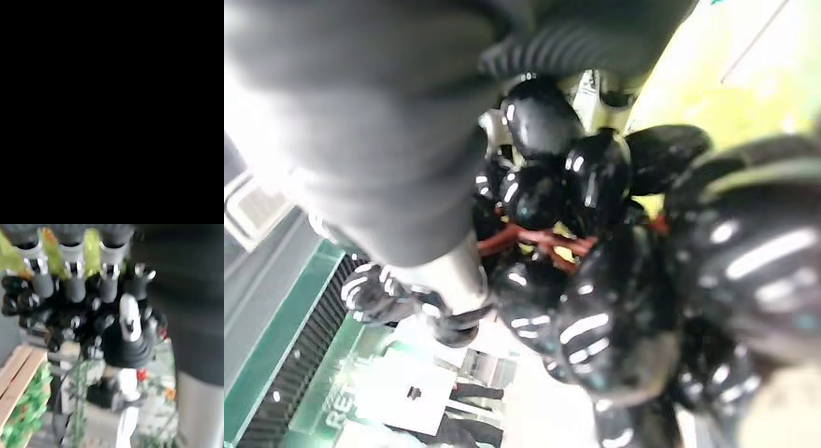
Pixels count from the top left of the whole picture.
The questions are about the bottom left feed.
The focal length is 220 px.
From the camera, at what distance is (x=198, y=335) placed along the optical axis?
75 millimetres

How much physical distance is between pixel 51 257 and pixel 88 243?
34 millimetres

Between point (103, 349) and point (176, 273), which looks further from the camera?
point (103, 349)

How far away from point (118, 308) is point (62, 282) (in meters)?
0.055

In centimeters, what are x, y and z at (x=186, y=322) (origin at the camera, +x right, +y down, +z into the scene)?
(2.5, -0.4, 7.4)

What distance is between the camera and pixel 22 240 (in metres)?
0.097

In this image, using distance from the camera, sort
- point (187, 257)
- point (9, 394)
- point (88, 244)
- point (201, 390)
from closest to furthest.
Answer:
point (187, 257) < point (201, 390) < point (88, 244) < point (9, 394)

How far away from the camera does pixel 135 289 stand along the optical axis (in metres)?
0.170

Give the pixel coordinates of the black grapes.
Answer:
(51, 319)

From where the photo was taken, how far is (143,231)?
0.066 m

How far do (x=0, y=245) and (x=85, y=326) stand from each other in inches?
3.81

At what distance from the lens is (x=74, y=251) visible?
12.0 cm

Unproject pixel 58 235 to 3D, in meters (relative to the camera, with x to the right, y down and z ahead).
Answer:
(-0.025, -0.046, 0.106)

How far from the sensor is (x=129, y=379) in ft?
0.753

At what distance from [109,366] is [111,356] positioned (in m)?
0.014

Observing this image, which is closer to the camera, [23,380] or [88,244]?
[88,244]

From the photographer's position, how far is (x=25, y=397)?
71.3cm

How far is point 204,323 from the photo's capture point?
2.77 inches
